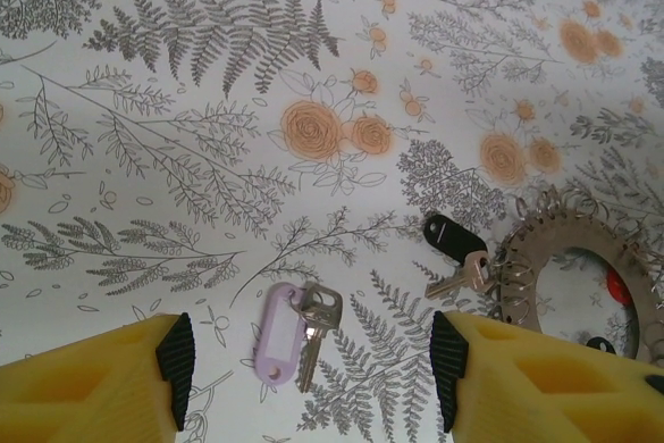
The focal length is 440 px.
In this photo, is the purple-tagged key located at 282,328 on the right or the left side of the gripper?
left
How should the purple-tagged key located at 282,328 be displaced, using the camera's left/right, up/down and forward/back directions, so that it sits where the silver key located at 321,306 is?
right 0.8 inches, then up 0.3 inches, then forward 0.4 inches
